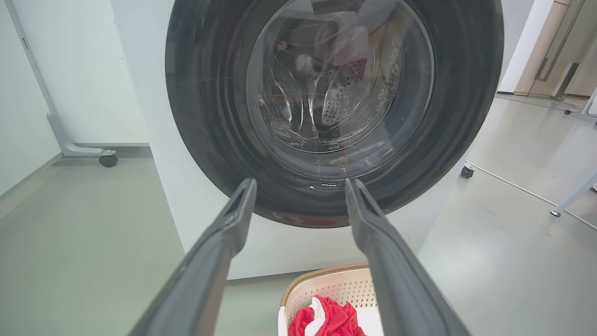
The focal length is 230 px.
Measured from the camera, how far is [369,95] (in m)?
0.393

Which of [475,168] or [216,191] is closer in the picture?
[216,191]

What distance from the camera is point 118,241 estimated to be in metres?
0.662

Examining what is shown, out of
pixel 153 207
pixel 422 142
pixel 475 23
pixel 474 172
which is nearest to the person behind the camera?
pixel 475 23

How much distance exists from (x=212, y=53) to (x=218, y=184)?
0.639 feet

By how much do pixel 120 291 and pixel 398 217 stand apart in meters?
0.688

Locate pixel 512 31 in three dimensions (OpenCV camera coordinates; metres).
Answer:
(0.313, -0.216, 0.312)

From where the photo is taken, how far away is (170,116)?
0.328m

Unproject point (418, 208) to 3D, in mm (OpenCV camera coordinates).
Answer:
(268, 68, 508)

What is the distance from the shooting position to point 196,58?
0.921 ft

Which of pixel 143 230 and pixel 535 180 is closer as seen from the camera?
pixel 143 230

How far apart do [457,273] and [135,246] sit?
95.9 cm

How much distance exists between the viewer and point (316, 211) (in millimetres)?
424

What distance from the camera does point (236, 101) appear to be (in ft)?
1.082

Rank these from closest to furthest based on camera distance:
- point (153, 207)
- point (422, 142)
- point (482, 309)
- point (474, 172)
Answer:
point (422, 142) < point (482, 309) < point (153, 207) < point (474, 172)

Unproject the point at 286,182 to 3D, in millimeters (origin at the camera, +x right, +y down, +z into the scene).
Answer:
(-23, 6, 404)

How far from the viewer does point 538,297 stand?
2.025 feet

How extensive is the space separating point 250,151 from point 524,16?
0.452 m

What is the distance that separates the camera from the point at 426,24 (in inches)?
11.57

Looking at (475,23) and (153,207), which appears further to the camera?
(153,207)

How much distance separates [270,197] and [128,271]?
0.488 metres

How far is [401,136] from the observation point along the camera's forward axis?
409mm

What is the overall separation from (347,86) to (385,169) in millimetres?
162
